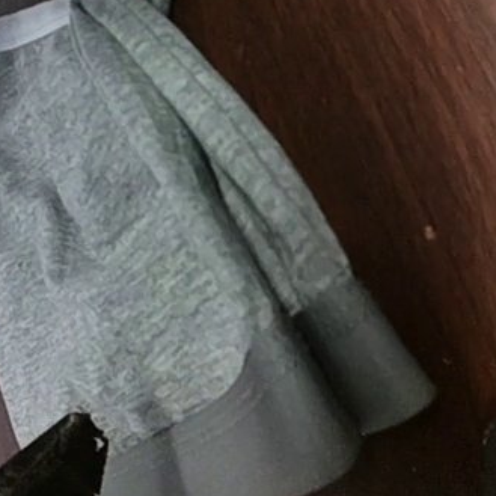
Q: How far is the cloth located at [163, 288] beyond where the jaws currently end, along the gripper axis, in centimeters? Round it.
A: 5 cm
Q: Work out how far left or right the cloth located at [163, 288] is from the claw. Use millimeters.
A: 35 mm left
